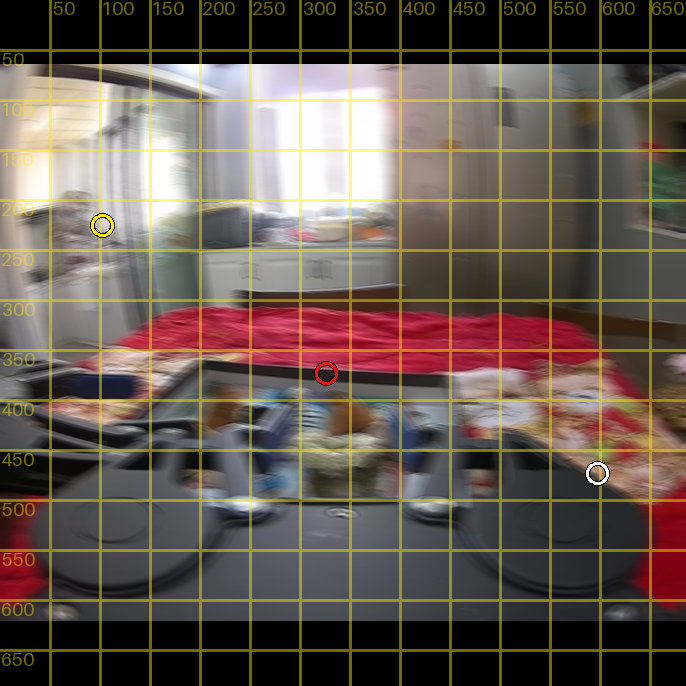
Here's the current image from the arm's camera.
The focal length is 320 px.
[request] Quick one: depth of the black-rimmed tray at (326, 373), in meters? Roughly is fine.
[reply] 0.4
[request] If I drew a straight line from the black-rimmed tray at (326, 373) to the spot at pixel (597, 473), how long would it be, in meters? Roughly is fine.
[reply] 0.3
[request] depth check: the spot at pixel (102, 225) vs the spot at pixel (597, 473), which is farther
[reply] spot at pixel (102, 225)
